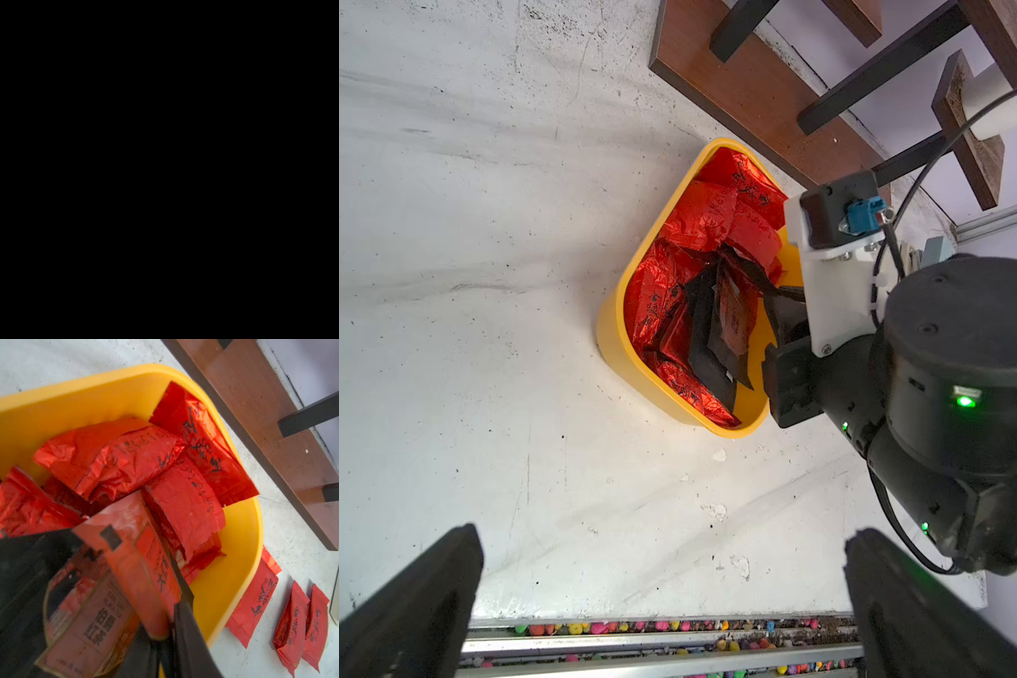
the black tea bag near (702,335) side-to-side offset from the jaws = Right by 27mm.
the black tea bag near (702,335) approach-axis distance ahead of gripper = 202mm.
